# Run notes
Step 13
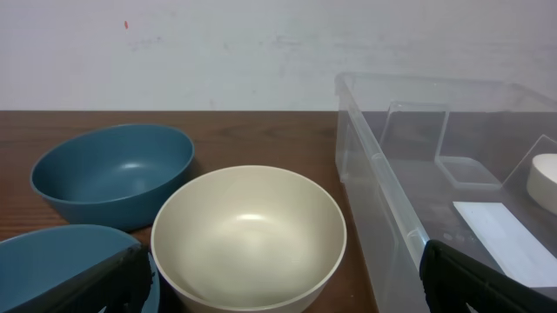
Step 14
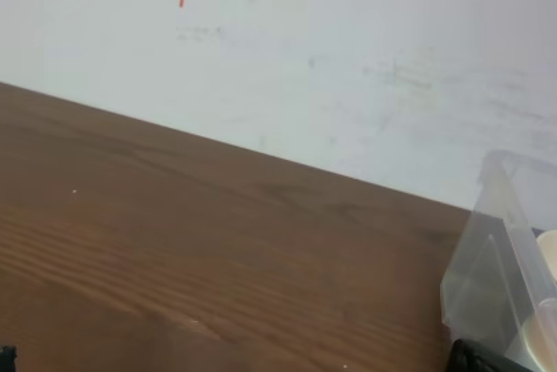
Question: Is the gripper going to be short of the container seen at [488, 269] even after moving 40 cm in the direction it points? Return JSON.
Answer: {"estimate": false}

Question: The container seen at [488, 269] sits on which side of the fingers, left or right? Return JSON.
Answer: {"estimate": "right"}

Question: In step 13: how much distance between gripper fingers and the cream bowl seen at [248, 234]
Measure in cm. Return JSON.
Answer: {"estimate_cm": 23.3}

